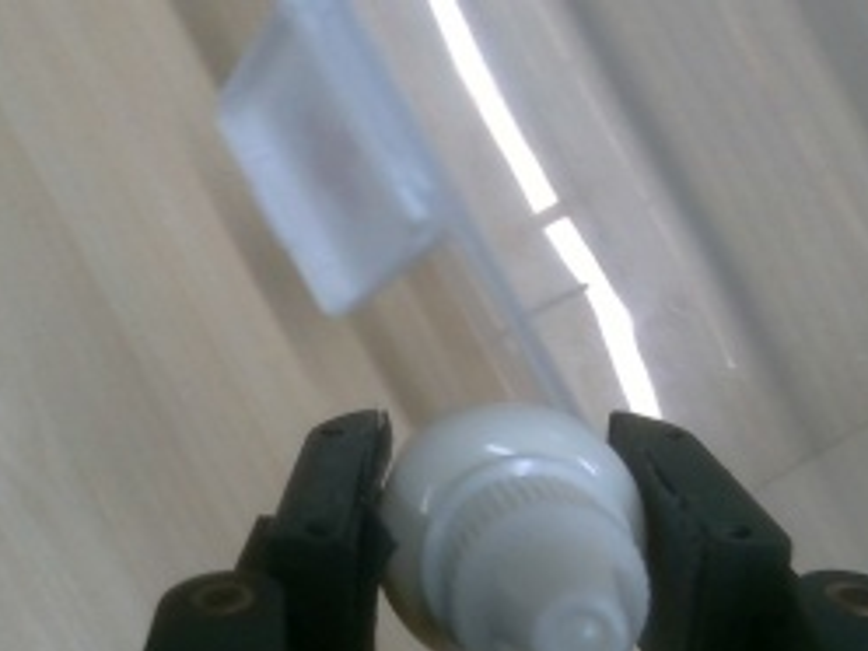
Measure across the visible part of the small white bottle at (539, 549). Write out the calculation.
Physical size ≈ 2.6 cm
Endpoints: (397, 549), (642, 549)
Apparent size = 642 - 397 = 245 px
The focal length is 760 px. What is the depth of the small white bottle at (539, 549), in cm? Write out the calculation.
Depth = focal length · physical size / apparent size = 760 · 2.6 / 245 = 8.1 cm
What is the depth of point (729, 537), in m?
0.074
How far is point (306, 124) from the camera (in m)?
0.200
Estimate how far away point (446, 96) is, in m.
0.268
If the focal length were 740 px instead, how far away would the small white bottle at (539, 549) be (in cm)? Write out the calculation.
Depth = focal length · physical size / apparent size = 740 · 2.6 / 245 = 7.9 cm
